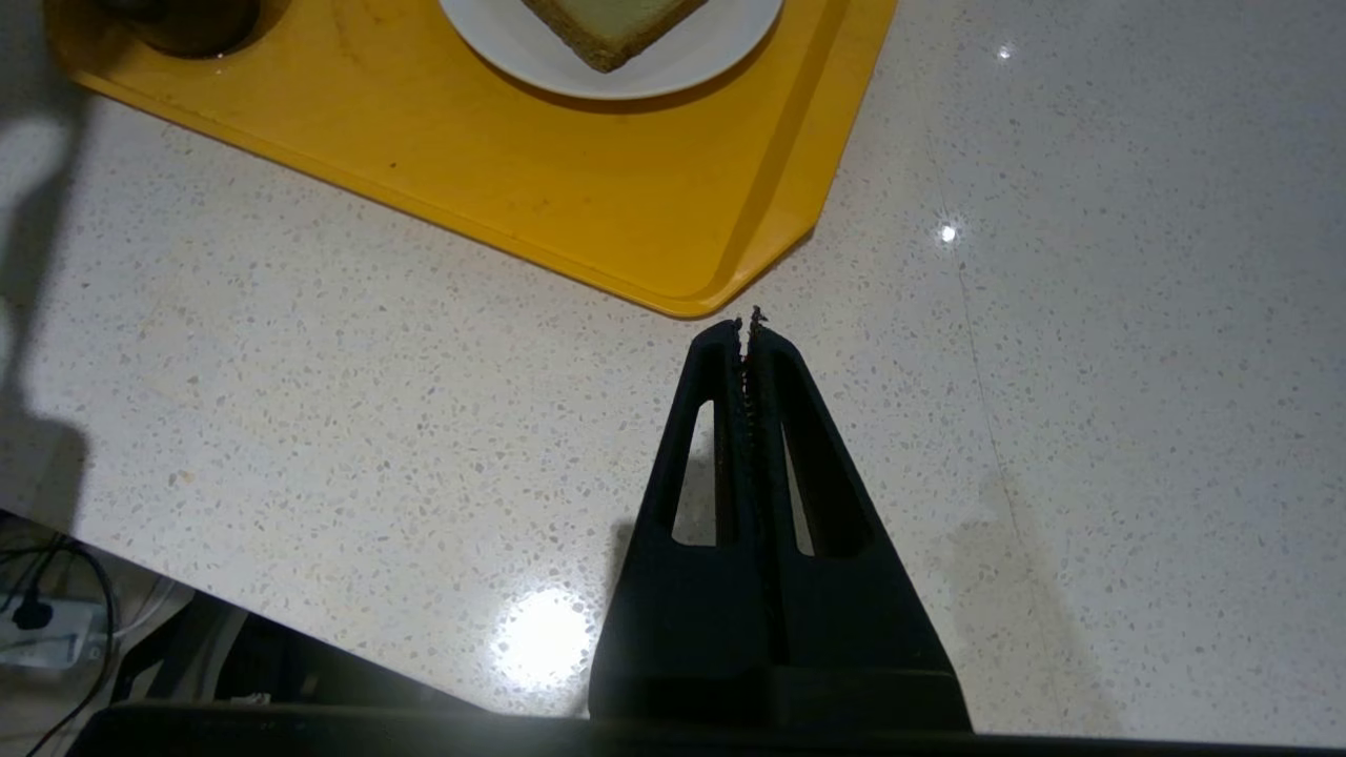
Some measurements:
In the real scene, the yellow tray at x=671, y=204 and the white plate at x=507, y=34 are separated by 0.128 m, point to point.
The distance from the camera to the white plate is 0.356 m.
